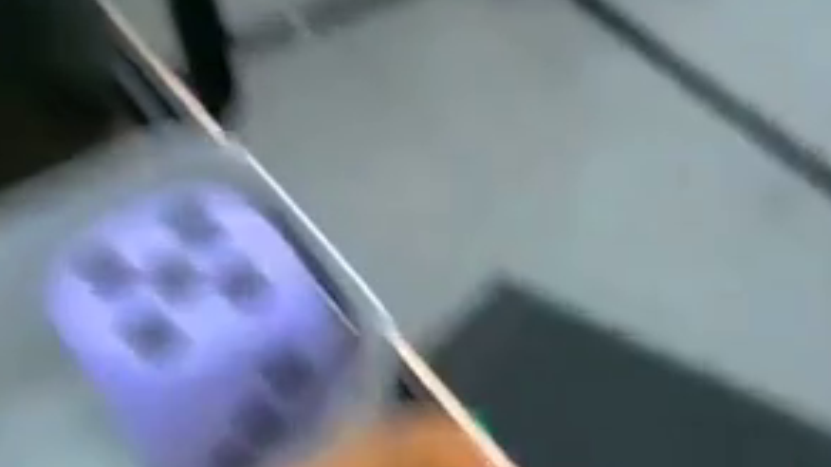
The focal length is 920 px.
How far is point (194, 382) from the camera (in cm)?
28.8
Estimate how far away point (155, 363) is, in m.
0.284
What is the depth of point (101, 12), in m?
0.396
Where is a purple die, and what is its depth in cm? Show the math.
Position in the image: (200, 328)
Edges: (103, 395), (304, 265)
Size in pixels = √((304 − 103)² + (395 − 265)²) = 239 px
True size ≈ 7.5 cm
Depth = focal length × true size ÷ size in pixels = 920 × 7.5 ÷ 239 = 28.9 cm
